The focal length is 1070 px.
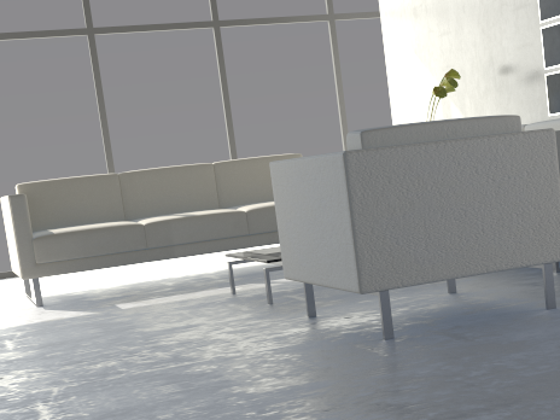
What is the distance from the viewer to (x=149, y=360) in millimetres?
3517

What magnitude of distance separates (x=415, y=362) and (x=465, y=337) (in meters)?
0.35

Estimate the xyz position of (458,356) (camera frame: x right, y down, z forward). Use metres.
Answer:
(0.48, 0.40, 2.88)

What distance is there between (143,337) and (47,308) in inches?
65.9

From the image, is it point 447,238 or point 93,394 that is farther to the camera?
point 447,238

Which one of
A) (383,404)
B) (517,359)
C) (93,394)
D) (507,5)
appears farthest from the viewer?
(507,5)

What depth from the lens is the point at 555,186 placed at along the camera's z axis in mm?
3459

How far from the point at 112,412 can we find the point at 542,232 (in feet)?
4.99

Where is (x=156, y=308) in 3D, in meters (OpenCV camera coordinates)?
(-0.56, 0.45, 4.99)

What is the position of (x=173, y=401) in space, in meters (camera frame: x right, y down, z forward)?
(-0.28, 0.50, 2.79)

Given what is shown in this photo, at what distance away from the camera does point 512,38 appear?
614 cm

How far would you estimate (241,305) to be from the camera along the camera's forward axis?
4667 millimetres

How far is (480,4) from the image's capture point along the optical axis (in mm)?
6457

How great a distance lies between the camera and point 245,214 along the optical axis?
238 inches

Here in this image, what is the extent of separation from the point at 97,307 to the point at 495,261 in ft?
8.38

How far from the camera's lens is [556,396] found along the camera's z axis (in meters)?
2.27

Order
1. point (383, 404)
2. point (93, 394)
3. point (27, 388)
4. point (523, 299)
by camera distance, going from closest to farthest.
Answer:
point (383, 404), point (93, 394), point (27, 388), point (523, 299)

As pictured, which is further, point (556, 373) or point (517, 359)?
point (517, 359)

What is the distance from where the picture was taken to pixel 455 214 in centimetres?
335

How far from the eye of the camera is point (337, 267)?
3.43 metres

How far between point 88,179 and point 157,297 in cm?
122

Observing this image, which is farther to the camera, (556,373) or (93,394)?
(93,394)

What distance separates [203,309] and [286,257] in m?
0.88
